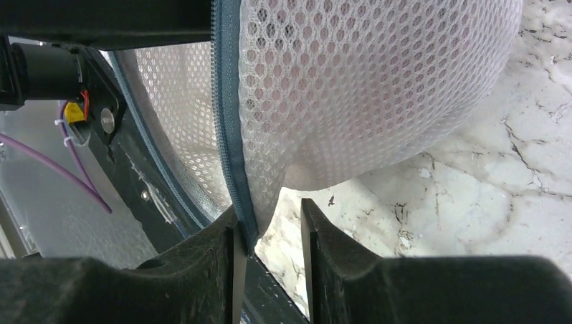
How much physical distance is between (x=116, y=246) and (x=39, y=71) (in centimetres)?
23.5

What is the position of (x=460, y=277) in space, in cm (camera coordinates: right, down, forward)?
(1.9, 1.2, 3.3)

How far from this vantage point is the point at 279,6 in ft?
0.24

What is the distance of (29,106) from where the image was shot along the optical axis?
0.53 m

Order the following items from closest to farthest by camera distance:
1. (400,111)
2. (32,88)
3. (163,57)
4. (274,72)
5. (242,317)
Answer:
(274,72), (400,111), (163,57), (242,317), (32,88)

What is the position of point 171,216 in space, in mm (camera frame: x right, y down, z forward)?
(-121, 58, 330)

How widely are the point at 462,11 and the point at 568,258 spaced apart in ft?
0.44

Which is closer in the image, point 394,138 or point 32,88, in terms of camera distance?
point 394,138

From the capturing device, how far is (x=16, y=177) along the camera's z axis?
0.64 metres

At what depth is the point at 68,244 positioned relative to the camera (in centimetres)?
53.6

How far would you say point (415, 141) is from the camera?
0.13 m

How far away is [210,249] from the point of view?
83mm

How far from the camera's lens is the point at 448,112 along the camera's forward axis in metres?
0.12

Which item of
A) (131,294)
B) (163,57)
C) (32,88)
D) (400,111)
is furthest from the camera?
(32,88)

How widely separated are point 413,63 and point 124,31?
0.267ft

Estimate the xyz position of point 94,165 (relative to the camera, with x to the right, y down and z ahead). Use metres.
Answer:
(-0.260, 0.004, 0.419)

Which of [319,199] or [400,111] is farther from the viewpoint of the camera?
[319,199]

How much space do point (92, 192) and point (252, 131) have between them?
42.3cm

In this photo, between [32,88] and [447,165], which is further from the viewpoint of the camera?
[32,88]

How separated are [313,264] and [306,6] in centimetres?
6.7

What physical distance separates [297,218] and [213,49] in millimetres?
175

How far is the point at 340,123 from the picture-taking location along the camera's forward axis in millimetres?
104

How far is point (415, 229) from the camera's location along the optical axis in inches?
7.28
